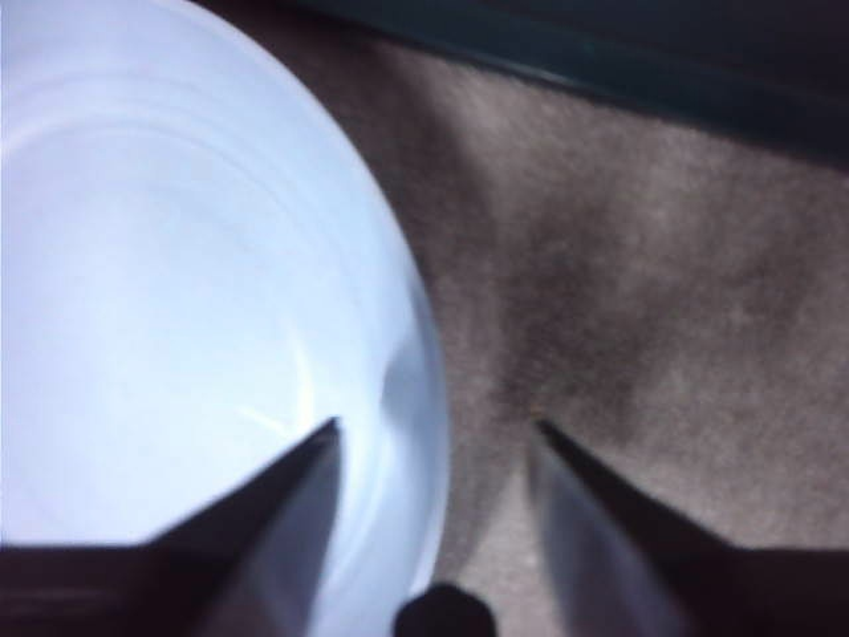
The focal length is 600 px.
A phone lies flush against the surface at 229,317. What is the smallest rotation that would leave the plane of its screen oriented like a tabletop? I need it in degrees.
1°
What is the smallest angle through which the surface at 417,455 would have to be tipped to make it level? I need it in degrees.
40°
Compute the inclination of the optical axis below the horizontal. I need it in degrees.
71°
